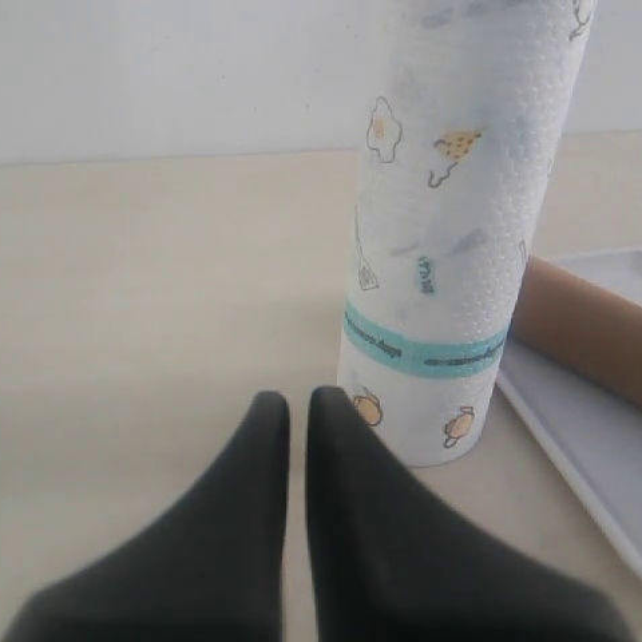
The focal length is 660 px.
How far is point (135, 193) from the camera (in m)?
0.597
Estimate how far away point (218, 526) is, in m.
0.071
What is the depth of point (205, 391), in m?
0.383
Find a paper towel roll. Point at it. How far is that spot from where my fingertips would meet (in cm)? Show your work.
Where the fingertips would meet: pixel (307, 466), depth: about 12.0 cm
Paper towel roll: pixel (466, 117), depth: about 24.1 cm
Forward = object depth - fingertip depth = 24.1 - 12.0 = 12.1 cm
Right of the fingertips: about 5.9 cm
Down from the fingertips: about -9.5 cm
Distance = sqrt(forward^2 + right^2 + down^2) = sqrt(12.1^2 + 5.9^2 + (-9.5)^2) = 16.5 cm
